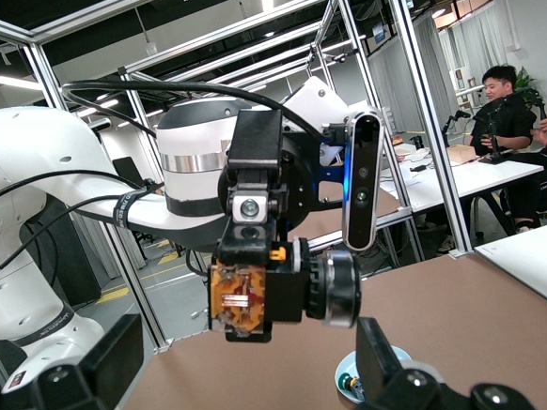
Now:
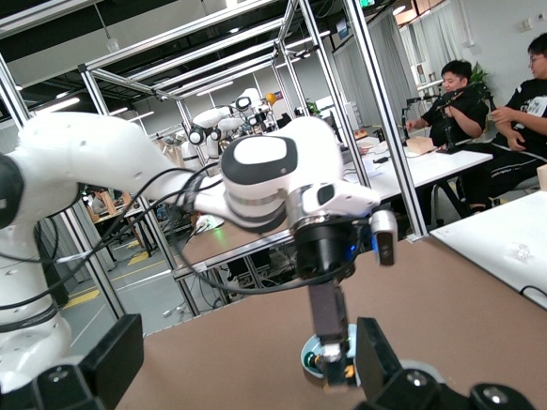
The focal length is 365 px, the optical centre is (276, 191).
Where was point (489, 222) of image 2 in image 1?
[542, 240]
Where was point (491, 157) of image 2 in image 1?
[541, 168]
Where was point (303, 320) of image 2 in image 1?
[336, 336]
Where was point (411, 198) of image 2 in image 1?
[455, 210]
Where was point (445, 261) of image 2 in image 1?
[492, 280]
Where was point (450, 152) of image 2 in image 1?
[495, 162]
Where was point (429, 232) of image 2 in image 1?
[474, 248]
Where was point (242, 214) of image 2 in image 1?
moved
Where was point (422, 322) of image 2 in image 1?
[468, 348]
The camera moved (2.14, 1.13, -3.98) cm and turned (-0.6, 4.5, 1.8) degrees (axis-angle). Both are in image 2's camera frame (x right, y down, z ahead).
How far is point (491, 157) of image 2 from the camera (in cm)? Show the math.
Same point in image 1: (541, 168)
Lens distortion: small
Without the rotation = (541, 168) rotated by (0.6, -4.5, -1.8) degrees = (499, 158)
Parallax in x = 499 - 491 = 8 px, too small to triangulate
Estimated depth: about 213.7 cm
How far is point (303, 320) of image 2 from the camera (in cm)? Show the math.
Same point in image 1: (336, 336)
Lens distortion: small
Without the rotation = (336, 336) rotated by (0.6, -4.5, -1.8) degrees = (311, 329)
Parallax in y = 329 - 320 = 9 px, too small to triangulate
Estimated depth: about 110.7 cm
